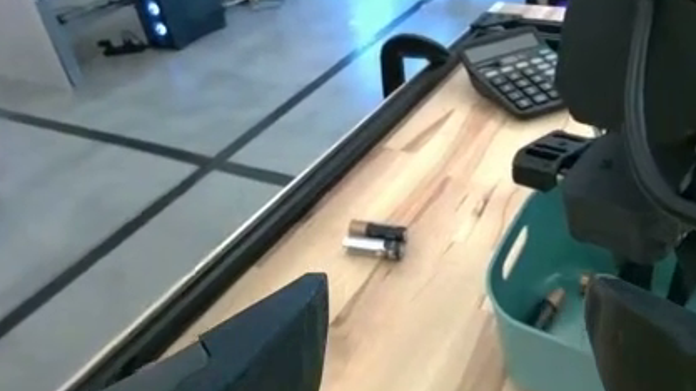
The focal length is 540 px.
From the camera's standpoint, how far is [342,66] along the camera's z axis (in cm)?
306.1

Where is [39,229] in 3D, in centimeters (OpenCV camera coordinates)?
(-112.9, 12.8, 213.0)

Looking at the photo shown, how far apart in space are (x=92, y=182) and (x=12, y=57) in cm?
145.1

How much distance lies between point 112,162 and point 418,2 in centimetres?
233.9

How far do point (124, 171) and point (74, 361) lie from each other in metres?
1.029

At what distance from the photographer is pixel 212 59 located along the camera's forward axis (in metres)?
3.403

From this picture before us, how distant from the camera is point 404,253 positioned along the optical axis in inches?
17.37

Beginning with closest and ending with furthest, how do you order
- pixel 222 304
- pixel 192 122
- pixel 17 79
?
pixel 222 304, pixel 192 122, pixel 17 79

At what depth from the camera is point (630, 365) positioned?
8.4cm

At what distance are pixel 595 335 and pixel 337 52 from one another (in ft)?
10.688

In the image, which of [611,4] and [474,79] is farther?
[474,79]

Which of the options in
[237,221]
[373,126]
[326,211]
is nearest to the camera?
[326,211]

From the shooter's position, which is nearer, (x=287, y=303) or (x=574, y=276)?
(x=287, y=303)

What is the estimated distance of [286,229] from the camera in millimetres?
487

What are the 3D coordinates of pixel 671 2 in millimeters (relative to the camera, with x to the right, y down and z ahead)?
(104, -63, 164)

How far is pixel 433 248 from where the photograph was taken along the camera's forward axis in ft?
1.441

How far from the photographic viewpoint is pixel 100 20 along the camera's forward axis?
385.1 centimetres

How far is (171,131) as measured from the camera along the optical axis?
8.781 feet

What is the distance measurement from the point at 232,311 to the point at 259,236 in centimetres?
7.2

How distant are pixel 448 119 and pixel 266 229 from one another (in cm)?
25.3

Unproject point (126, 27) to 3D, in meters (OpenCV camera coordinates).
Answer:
(-1.472, -1.122, 3.836)

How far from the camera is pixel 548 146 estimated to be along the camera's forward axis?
0.313m
